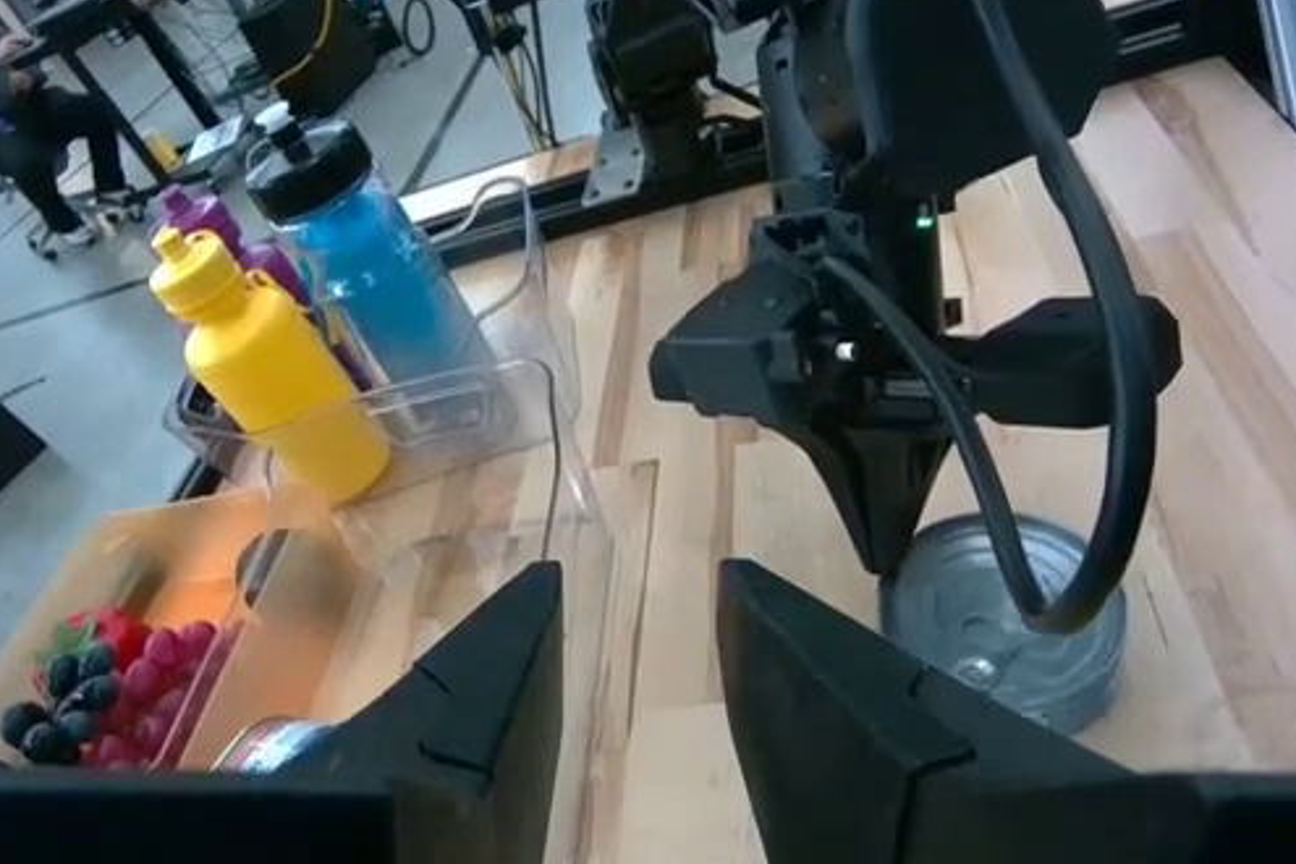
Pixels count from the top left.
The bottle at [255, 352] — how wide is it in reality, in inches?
Approximately 2.8 in.
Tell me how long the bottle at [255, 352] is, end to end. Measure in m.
Probably 0.193 m.
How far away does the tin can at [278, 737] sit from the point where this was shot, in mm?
The camera is 338 mm from the tin can at [278, 737].
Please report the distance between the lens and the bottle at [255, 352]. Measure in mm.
Roughly 489 mm.
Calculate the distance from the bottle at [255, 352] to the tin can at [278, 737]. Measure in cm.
roughly 23.6 cm
